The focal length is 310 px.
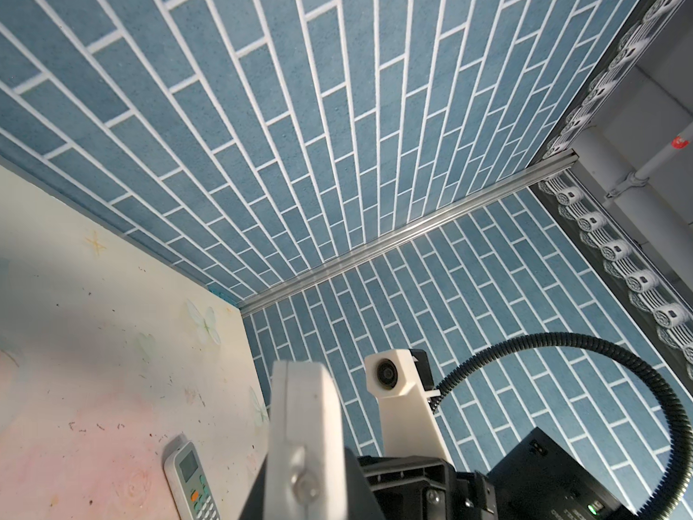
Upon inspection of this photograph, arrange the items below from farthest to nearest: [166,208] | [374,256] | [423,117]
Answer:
[374,256], [423,117], [166,208]

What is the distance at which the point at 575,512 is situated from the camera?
0.210 meters

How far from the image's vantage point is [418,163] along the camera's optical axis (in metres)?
0.655

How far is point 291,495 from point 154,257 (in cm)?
52.7

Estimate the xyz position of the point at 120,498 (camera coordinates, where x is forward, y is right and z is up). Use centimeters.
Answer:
(25.6, -21.5, -21.2)

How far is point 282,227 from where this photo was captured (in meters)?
0.636

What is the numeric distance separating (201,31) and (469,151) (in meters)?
0.558

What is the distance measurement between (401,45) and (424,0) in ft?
0.148

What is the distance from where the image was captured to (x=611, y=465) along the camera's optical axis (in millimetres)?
663

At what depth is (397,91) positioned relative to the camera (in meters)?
0.478

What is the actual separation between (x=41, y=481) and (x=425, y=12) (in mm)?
572

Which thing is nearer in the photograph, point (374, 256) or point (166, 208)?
point (166, 208)

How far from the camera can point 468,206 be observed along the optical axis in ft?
2.891

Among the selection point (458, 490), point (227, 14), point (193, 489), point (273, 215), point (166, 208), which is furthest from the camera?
point (273, 215)

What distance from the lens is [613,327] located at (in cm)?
75.3

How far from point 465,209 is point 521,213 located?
0.134 metres

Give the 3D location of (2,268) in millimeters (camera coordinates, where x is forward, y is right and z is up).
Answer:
(236, -304, -5)

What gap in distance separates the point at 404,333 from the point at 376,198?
0.323 metres

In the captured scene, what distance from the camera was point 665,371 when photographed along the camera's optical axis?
713 mm

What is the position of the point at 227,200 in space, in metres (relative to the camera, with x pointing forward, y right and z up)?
(0.503, -0.203, 0.091)

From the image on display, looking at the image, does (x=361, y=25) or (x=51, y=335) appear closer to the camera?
(x=51, y=335)

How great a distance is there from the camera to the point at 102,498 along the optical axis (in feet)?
0.786

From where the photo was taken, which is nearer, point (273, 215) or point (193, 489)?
point (193, 489)
